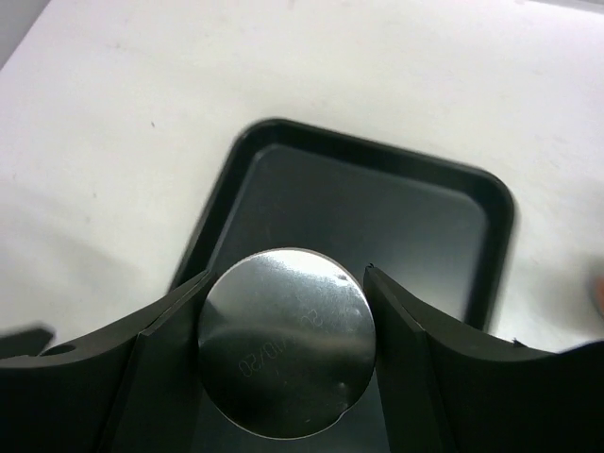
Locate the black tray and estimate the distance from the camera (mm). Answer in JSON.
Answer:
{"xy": [377, 203], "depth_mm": 321}

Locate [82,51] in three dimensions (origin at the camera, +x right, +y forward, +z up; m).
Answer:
(-0.252, 0.418, 0.204)

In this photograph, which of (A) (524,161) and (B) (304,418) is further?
(A) (524,161)

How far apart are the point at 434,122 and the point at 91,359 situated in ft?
1.10

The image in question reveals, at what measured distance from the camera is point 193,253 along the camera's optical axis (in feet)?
1.01

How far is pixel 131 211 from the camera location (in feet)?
1.15

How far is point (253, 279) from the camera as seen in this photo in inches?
4.35

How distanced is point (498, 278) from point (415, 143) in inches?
5.36

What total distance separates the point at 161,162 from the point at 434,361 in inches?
13.57

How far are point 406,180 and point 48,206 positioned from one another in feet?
1.13

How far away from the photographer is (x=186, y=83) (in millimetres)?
385

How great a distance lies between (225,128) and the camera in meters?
0.36

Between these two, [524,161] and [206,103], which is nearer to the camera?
[524,161]

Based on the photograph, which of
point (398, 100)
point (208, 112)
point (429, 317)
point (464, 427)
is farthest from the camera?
point (208, 112)

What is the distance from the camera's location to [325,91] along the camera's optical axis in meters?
0.36

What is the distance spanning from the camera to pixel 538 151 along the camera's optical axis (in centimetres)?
31.7

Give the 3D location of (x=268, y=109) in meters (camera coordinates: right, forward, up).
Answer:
(-0.034, 0.363, 0.118)

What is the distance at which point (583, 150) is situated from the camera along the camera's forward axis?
312mm
